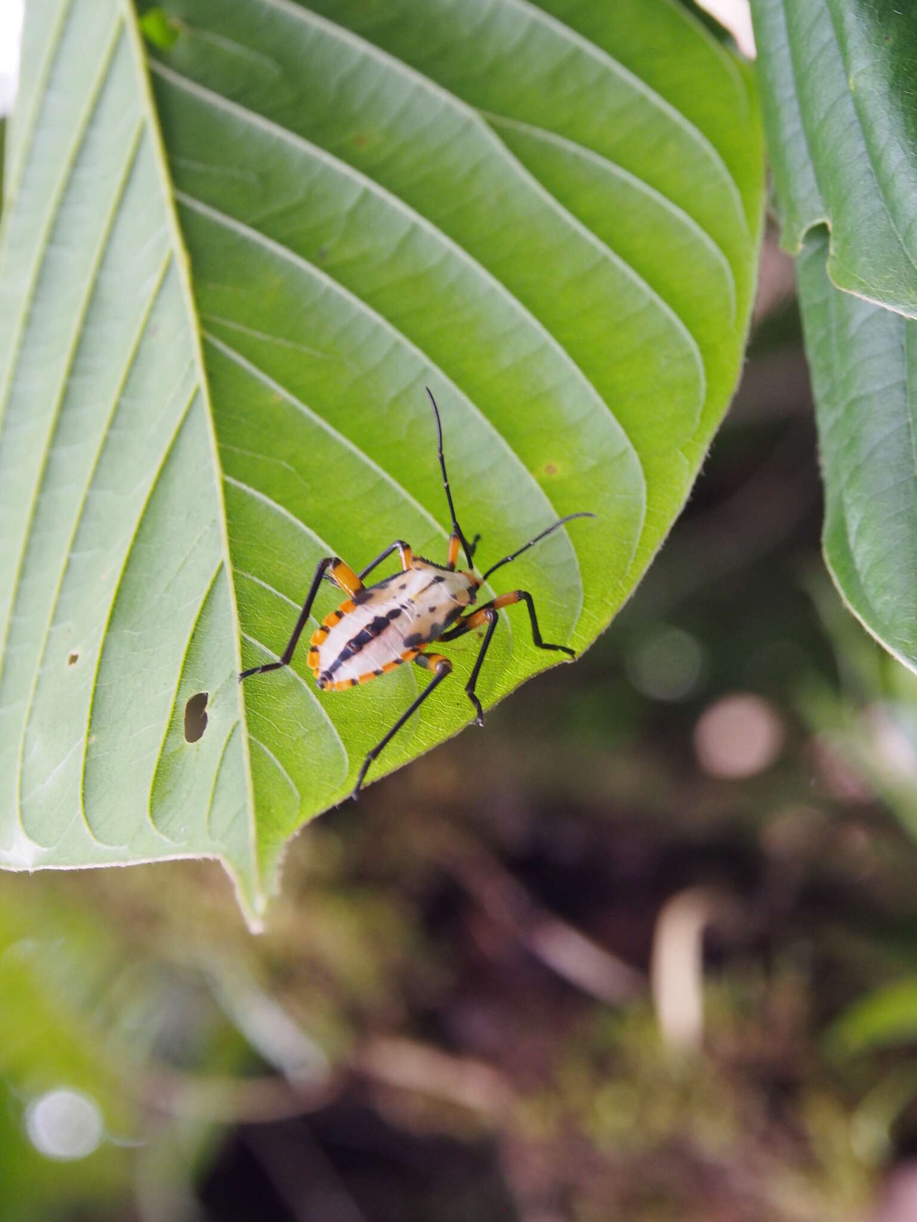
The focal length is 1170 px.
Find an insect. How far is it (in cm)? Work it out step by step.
Pixel: (403, 617)
Edge pixels: (239, 676), (594, 515)
Apparent span = sqrt((594 - 239)^2 + (676 - 515)^2) = 390 px
True span: about 3.6 cm
Distance from the camera = focal length * true span / apparent span = 1170 * 3.6 / 390 = 10.8 cm
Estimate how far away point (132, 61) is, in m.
0.096
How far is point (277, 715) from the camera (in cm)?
9.2
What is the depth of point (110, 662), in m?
0.096
